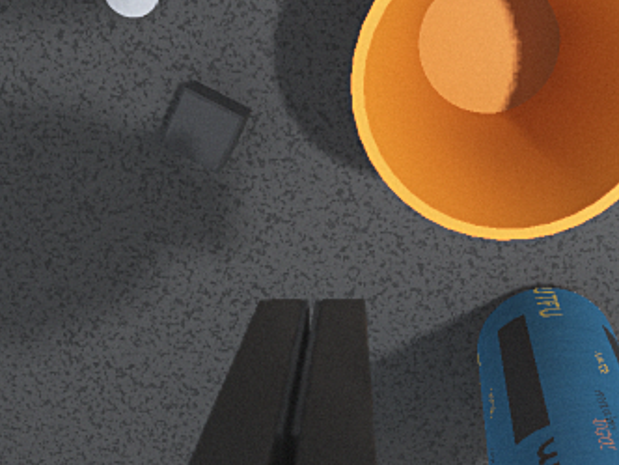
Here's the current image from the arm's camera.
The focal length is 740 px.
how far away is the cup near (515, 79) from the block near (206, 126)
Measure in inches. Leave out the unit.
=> 4.4
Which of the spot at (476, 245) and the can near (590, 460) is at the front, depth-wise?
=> can near (590, 460)
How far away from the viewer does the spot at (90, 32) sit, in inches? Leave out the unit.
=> 10.8
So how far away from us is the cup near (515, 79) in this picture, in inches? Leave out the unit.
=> 9.9
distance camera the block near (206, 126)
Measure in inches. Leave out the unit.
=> 10.4
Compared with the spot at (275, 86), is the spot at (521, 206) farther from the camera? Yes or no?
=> No
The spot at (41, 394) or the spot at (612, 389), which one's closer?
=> spot at (612, 389)
